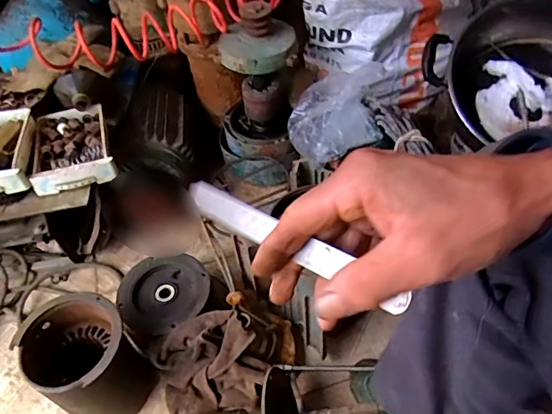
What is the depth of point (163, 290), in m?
0.734
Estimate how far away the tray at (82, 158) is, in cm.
79.9
